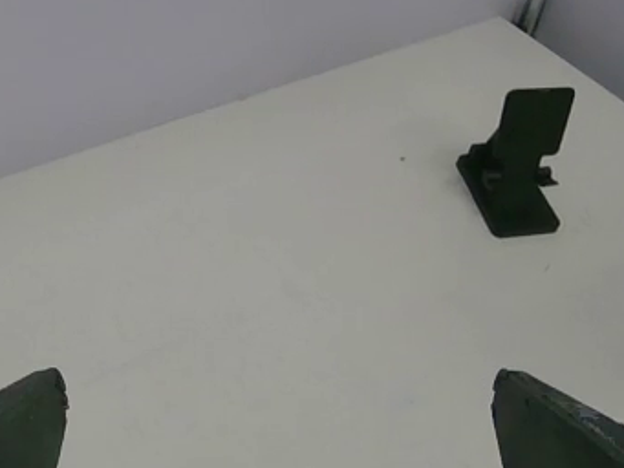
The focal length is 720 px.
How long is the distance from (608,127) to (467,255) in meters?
0.286

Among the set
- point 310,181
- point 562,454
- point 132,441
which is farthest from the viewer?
point 310,181

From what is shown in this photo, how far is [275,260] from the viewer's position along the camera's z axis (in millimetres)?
645

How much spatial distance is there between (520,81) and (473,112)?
3.79 inches

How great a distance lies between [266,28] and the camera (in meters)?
0.758

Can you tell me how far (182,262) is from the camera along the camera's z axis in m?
0.632

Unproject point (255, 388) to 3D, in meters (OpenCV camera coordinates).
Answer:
(-0.045, 0.121, 0.552)

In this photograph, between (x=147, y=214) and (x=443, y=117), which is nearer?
(x=147, y=214)

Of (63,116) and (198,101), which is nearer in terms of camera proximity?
(63,116)

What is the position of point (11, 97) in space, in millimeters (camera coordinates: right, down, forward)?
(-264, -119, 633)

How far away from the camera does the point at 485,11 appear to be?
0.959m

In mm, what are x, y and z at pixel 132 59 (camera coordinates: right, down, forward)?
(-168, -162, 684)

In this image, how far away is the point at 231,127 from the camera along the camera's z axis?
0.766 metres

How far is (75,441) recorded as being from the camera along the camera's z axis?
50.6 cm

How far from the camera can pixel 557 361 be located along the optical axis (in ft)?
1.973

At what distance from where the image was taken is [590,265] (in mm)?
681

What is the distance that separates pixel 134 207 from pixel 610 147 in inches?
20.38

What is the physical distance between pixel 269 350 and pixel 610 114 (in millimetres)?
520

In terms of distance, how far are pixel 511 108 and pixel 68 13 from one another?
15.44 inches

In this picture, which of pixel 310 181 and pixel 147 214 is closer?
pixel 147 214

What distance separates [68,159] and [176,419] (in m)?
0.309

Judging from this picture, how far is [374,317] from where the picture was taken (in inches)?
24.11

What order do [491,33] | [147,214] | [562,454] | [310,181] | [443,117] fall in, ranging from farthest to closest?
[491,33]
[443,117]
[310,181]
[147,214]
[562,454]
